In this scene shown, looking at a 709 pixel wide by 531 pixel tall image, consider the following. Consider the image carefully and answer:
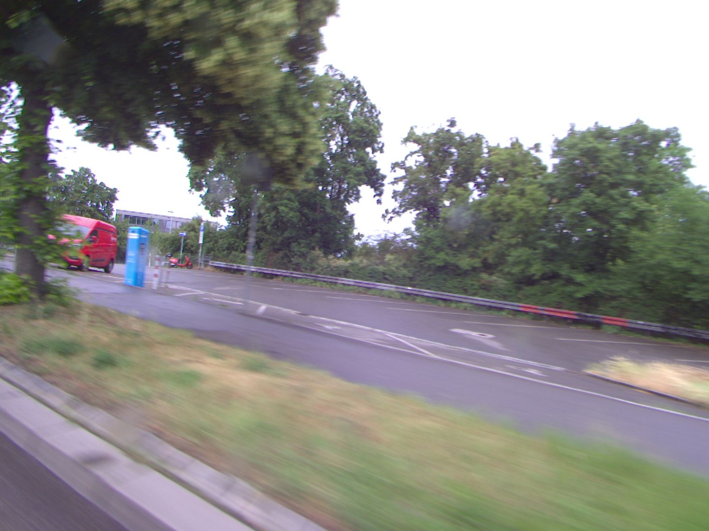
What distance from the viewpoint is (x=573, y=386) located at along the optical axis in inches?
282

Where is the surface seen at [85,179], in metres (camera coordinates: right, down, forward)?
(-35.75, -11.00, 60.70)

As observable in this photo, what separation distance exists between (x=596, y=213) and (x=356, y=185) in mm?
13945

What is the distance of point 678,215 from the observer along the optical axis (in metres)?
17.2

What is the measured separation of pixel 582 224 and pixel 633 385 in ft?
36.5

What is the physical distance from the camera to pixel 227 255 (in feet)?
110

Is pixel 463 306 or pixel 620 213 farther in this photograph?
pixel 463 306

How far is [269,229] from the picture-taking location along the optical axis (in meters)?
29.9

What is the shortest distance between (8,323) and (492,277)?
19803 mm

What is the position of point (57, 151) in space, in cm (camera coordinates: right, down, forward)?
(-451, -168, 697)

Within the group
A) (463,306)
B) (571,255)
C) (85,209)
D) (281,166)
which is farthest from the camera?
(85,209)

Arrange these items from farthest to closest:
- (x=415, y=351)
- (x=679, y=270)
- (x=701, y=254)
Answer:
(x=679, y=270), (x=701, y=254), (x=415, y=351)

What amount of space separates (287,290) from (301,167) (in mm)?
13579

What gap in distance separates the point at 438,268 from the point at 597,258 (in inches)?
304

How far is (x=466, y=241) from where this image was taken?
2426cm

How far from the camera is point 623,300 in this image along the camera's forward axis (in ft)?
60.0

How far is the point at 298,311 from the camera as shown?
52.4ft

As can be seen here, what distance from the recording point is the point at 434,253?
23234mm

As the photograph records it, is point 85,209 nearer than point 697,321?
No

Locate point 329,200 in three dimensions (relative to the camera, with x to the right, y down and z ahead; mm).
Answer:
(-1866, -4690, 32901)

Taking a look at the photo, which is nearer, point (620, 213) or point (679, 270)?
point (679, 270)

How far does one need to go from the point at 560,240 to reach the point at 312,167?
46.5 ft

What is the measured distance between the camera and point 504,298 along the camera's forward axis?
21386 millimetres
